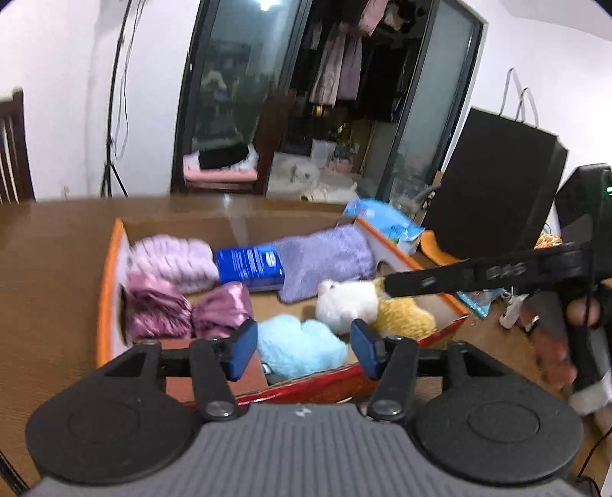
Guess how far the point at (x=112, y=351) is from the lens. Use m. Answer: 0.146 m
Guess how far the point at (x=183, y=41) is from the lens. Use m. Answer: 1.142 m
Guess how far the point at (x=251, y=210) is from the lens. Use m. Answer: 0.499 m
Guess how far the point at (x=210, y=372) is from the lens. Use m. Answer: 0.077 m
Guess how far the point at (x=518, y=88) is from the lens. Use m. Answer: 1.638 m
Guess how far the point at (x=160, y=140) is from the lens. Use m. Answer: 1.429 m
